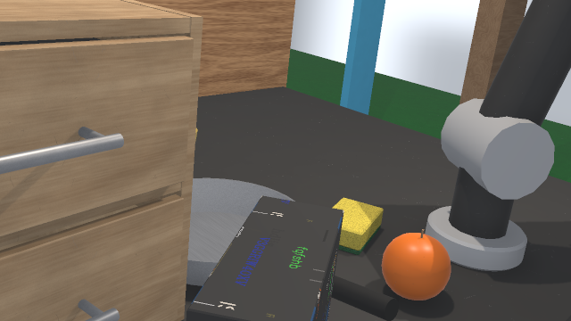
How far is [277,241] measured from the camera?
37.6 centimetres

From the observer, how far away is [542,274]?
800 mm

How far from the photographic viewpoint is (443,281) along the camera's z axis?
0.682 m

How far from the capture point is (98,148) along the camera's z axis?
0.429m

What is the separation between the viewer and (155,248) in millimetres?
555

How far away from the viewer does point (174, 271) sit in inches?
23.01

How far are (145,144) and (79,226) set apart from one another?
8.3 centimetres

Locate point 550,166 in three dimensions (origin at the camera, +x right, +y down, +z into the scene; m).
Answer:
(0.343, 0.008, 0.762)

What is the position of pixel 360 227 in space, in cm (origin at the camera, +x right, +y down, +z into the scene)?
(10.1, 9.0, 80.4)

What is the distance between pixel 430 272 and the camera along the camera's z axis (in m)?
0.670

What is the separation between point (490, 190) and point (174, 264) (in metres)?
0.410

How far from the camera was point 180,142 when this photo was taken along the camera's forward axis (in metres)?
0.539

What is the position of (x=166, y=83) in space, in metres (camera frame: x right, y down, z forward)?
(-0.099, -0.064, 0.505)

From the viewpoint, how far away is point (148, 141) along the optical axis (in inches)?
20.07
